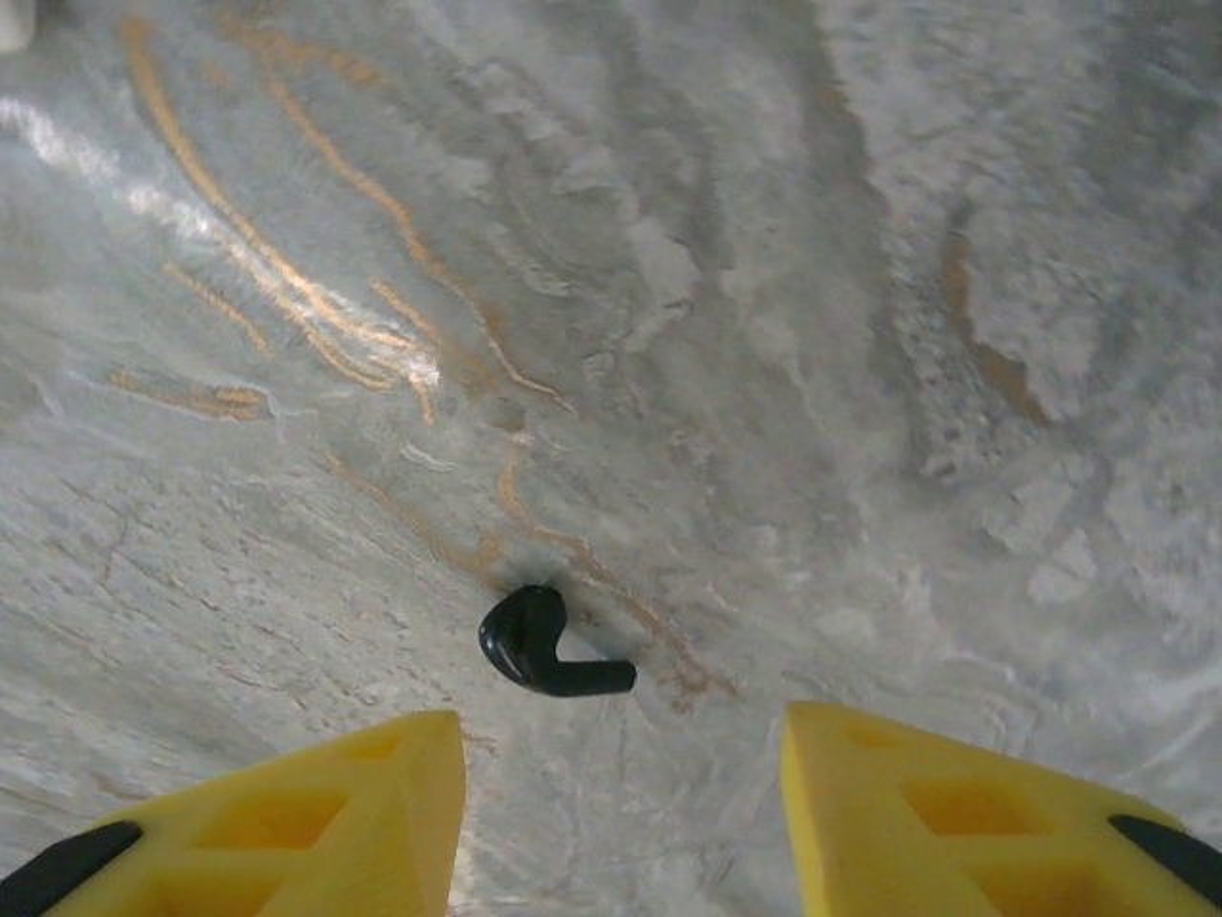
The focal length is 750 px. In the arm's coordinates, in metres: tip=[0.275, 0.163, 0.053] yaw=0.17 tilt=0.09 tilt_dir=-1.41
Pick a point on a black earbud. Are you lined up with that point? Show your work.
Black earbud: pixel (520, 631)
Where the gripper would land: (621, 540)
Gap right in the image ≈ -0.017 m
Gap up in the image ≈ -0.013 m
Image right, in the arm's axes = (cos(yaw), sin(yaw)) = (cos(0.17), sin(0.17)) = (0.986, 0.169)
Image up, in the arm's axes = (-sin(yaw), cos(yaw)) = (-0.169, 0.986)
Move = gap right × image right + gap up × image up = -0.017 × (0.986, 0.169) + (-0.013) × (-0.169, 0.986) = (-0.015, -0.016) m
New position = tip + move = (0.275, 0.163) + (-0.015, -0.016) = (0.260, 0.147) m
Distance to move = √((-0.015)² + (-0.016)²) = 0.022 m
Lined up (within 0.02 m)? 0.022 ≥ 0.02, so no
